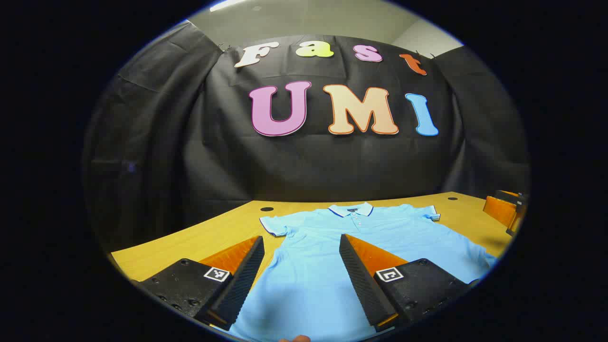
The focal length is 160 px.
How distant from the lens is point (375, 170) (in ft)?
2.022

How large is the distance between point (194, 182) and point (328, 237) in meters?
0.751

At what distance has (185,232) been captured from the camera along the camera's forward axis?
0.911 feet

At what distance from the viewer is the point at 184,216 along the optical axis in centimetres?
63.4

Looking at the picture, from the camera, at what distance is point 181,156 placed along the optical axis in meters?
0.636

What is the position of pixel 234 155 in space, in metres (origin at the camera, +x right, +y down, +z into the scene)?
(-0.339, -0.105, 0.680)

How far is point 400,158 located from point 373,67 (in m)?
0.595

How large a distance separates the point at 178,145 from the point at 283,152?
0.605 metres

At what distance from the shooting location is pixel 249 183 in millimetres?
695

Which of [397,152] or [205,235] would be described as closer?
[205,235]

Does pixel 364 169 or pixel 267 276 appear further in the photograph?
pixel 364 169

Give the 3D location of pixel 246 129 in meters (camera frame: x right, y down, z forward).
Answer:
(-0.278, -0.241, 0.666)

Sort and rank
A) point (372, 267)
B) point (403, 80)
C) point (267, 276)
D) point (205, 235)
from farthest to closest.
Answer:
point (403, 80) > point (205, 235) > point (267, 276) > point (372, 267)

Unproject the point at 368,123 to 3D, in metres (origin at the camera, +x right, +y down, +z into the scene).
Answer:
(0.286, -0.255, 0.600)

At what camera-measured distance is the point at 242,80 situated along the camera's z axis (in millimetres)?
650

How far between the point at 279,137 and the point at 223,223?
465 millimetres

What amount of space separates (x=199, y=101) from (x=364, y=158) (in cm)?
98.5

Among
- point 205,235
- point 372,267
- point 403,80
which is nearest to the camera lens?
point 372,267

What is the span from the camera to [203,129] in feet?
2.177

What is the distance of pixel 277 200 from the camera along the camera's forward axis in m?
0.699

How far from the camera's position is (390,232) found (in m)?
0.277

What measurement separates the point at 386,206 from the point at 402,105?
0.564m

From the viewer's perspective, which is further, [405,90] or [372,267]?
[405,90]
